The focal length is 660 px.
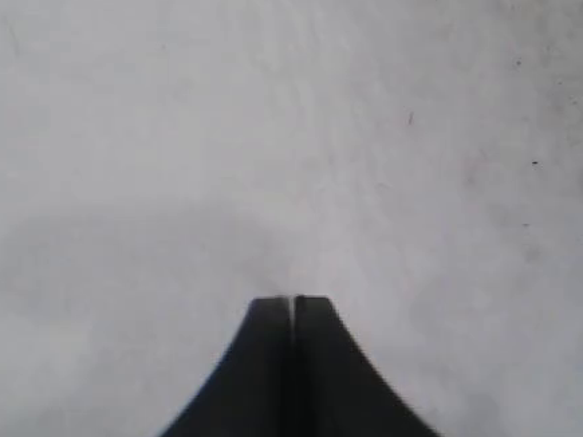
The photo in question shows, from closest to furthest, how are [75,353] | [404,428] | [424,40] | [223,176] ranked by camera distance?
[404,428] < [75,353] < [223,176] < [424,40]

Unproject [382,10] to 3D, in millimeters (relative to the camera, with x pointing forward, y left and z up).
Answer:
(269, -38, 86)

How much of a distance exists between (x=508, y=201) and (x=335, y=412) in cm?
17.6

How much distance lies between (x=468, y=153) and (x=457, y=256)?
44mm

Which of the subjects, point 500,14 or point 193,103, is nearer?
point 193,103

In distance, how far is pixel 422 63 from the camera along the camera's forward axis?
0.853ft

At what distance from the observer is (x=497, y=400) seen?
0.673ft

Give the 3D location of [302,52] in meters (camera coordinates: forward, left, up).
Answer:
(0.249, -0.004, 0.063)

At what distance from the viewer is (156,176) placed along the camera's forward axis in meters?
0.214

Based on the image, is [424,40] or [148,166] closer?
[148,166]

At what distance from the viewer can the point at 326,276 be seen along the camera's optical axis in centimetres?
21.1

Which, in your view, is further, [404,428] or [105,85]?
[105,85]

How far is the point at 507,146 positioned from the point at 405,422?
0.191m

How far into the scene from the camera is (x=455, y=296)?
217mm

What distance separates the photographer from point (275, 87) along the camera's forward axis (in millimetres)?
239

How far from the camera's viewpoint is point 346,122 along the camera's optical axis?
0.239m

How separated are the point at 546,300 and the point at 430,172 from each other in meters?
0.057

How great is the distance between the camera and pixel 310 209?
0.220 m

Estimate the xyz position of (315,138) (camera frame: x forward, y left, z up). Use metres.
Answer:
(0.233, -0.009, 0.028)

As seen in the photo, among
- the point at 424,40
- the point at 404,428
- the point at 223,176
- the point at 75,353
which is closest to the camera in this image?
the point at 404,428

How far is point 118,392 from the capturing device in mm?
184

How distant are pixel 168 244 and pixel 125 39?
0.268 ft

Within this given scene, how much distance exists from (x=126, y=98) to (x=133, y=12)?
39 mm
